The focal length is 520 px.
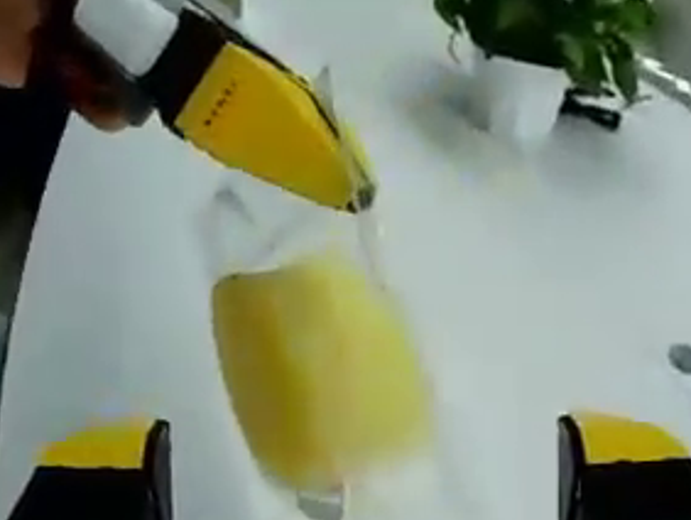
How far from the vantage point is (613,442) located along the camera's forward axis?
3.43 inches

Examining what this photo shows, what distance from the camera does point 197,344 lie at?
42.4 centimetres

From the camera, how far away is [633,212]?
0.61 meters

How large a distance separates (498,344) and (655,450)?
0.37 meters

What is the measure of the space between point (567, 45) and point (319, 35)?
0.65m

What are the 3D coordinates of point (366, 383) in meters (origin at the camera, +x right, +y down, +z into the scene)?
(0.006, 0.035, 0.143)

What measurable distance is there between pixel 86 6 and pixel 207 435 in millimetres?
313

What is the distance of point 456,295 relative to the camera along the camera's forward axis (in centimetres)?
48.6

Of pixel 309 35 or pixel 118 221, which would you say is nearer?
pixel 118 221

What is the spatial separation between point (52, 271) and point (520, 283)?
18.73 inches

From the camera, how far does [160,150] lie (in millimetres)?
655

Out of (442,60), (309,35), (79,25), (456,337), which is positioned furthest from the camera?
(309,35)

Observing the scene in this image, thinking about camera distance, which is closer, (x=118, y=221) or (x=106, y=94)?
(x=106, y=94)

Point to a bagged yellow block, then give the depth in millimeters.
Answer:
[317,366], 144 millimeters

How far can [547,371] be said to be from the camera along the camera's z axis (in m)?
0.42

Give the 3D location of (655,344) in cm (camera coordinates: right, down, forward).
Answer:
(29.9, 9.0, 43.5)

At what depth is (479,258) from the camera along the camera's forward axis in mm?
527

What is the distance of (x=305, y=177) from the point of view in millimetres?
124
